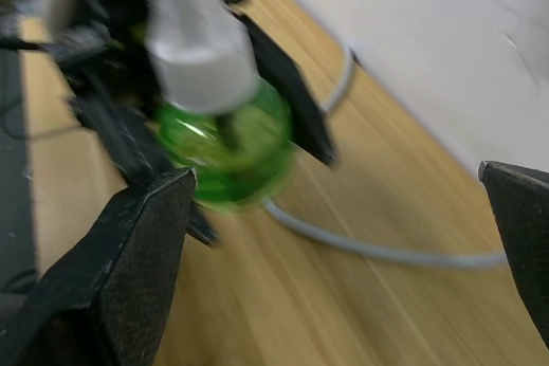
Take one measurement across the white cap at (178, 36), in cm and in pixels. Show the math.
Physical size ≈ 2.9 cm
Endpoints: (147, 46), (235, 18)
Size in pixels = √((235 − 147)² + (46 − 18)²) = 92 px
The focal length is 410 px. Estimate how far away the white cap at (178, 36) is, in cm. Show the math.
Distance = focal length × physical size ÷ size in pixels = 410 × 2.9 ÷ 92 = 12.9 cm
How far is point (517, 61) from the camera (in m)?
0.25
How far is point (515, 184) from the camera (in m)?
0.09
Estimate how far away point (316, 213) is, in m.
0.29
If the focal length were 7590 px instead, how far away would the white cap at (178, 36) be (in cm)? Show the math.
Distance = focal length × physical size ÷ size in pixels = 7590 × 2.9 ÷ 92 = 239.2 cm
